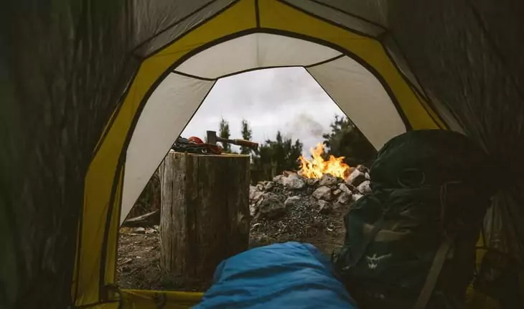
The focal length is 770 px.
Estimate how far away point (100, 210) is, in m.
3.84
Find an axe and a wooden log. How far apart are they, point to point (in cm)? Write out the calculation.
Axe: at (233, 141), depth: about 509.2 cm
Wooden log: at (203, 213), depth: about 442.0 cm
Offset in the image plane: about 44.5 cm
Depth offset = 509.2 - 442.0 = 67.2 cm
Straight-line distance = sqrt(offset in the image plane^2 + depth offset^2) = sqrt(44.5^2 + 67.2^2) = 80.6 cm
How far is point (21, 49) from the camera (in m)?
2.67
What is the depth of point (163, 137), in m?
4.20
